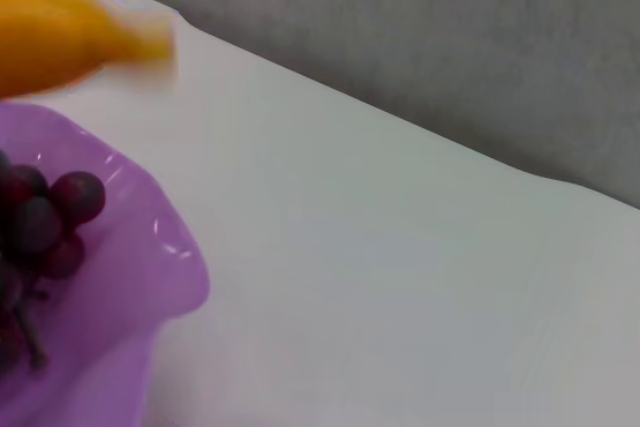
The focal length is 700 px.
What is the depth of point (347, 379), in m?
0.277
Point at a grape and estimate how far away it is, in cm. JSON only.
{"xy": [77, 193], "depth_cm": 24.5}
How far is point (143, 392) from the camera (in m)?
0.183
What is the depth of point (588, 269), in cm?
42.3
